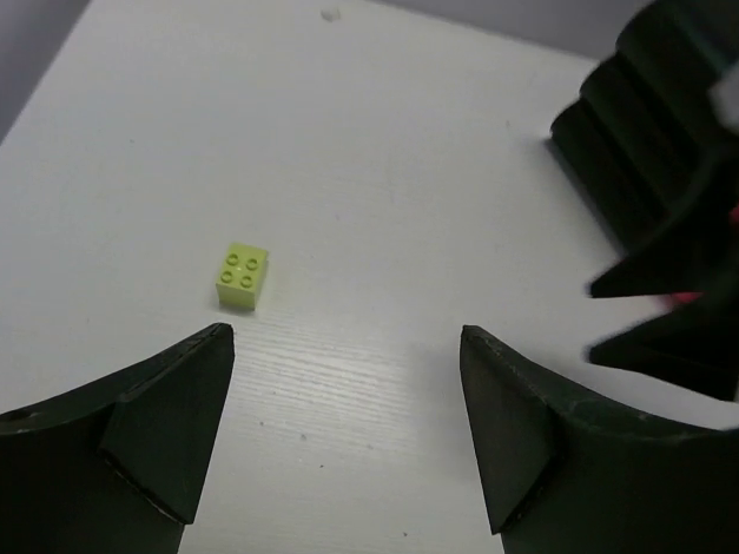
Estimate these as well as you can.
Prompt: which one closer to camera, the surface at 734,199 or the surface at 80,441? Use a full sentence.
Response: Of the two, the surface at 734,199 and the surface at 80,441, the one nearest the camera is the surface at 80,441.

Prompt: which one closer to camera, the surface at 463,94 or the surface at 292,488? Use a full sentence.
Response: Of the two, the surface at 463,94 and the surface at 292,488, the one nearest the camera is the surface at 292,488.

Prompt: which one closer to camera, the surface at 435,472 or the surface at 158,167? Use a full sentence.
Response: Of the two, the surface at 435,472 and the surface at 158,167, the one nearest the camera is the surface at 435,472.

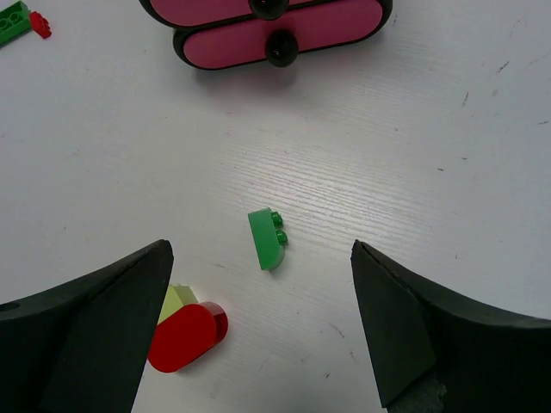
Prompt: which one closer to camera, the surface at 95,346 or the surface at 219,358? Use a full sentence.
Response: Of the two, the surface at 95,346 and the surface at 219,358, the one nearest the camera is the surface at 95,346.

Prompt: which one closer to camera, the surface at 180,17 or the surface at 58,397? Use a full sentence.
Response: Of the two, the surface at 180,17 and the surface at 58,397, the one nearest the camera is the surface at 58,397.

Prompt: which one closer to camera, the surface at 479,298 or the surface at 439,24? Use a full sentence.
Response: Of the two, the surface at 479,298 and the surface at 439,24, the one nearest the camera is the surface at 479,298.

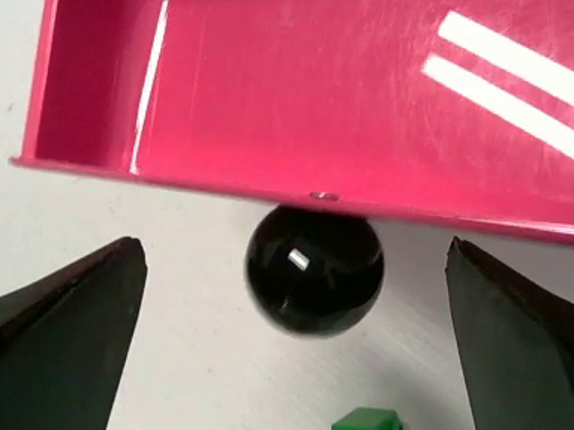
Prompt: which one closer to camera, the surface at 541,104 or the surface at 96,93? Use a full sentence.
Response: Of the two, the surface at 541,104 and the surface at 96,93, the one nearest the camera is the surface at 541,104.

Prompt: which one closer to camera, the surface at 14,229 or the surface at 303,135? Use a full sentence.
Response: Of the two, the surface at 14,229 and the surface at 303,135, the one nearest the camera is the surface at 303,135.

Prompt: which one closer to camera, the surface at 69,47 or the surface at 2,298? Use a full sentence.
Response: Of the two, the surface at 69,47 and the surface at 2,298, the one nearest the camera is the surface at 2,298.

